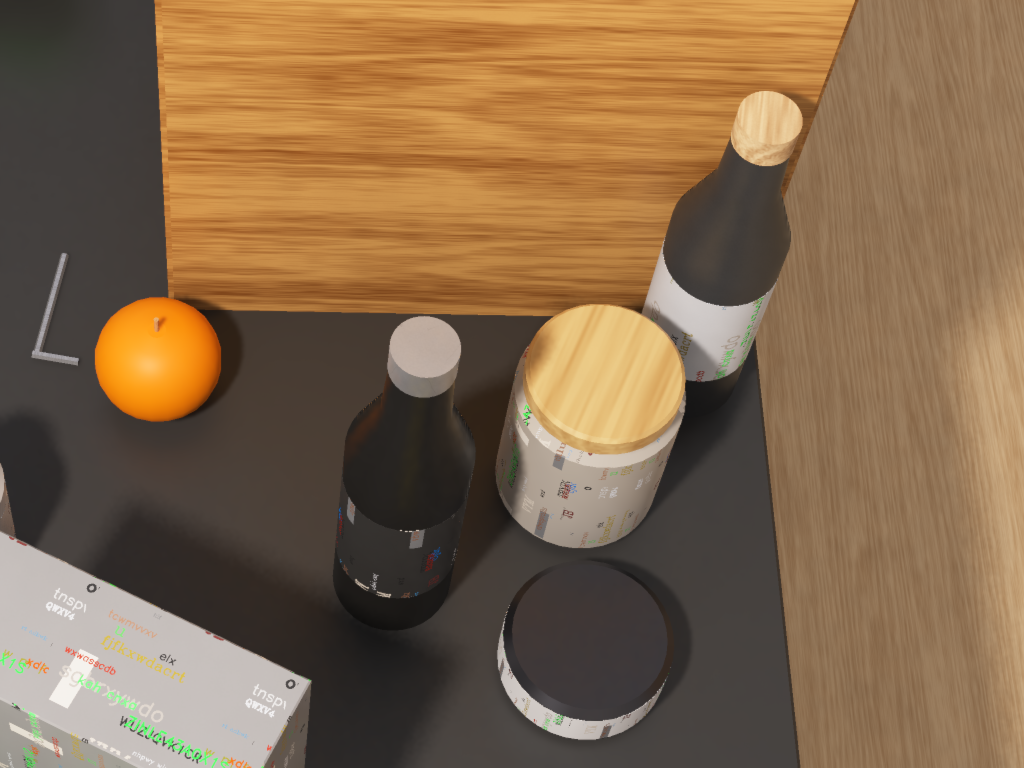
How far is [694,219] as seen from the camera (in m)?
1.08

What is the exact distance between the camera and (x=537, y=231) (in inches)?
45.36

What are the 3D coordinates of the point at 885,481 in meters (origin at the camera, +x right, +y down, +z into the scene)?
(0.326, 0.085, 1.954)

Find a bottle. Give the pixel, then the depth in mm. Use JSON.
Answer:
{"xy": [405, 484], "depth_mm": 995}

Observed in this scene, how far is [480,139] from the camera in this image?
107.9 cm

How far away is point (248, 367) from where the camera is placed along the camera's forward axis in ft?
3.90

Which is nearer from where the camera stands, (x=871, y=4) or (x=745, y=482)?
(x=745, y=482)

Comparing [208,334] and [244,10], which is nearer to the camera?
[244,10]

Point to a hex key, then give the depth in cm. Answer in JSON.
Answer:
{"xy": [48, 316], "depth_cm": 118.8}

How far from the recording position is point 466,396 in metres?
1.20

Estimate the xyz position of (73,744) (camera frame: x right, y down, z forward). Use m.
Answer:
(-0.172, 0.142, 0.878)

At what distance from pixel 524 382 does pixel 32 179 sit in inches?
13.04

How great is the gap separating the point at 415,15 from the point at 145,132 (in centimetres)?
30.9

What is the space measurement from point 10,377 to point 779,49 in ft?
1.44

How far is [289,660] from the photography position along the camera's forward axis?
1.11m

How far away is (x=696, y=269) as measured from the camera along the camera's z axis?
1086 millimetres

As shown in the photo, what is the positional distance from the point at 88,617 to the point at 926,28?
1508 millimetres

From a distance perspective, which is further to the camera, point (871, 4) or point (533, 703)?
point (871, 4)

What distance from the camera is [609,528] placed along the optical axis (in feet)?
3.73
